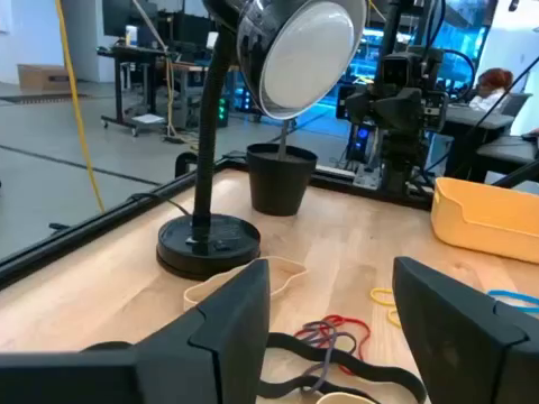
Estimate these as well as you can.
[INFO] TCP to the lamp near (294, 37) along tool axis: 212 millimetres.
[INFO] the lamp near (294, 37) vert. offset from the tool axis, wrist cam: Up 82 millimetres.
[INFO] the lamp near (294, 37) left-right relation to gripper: Left.
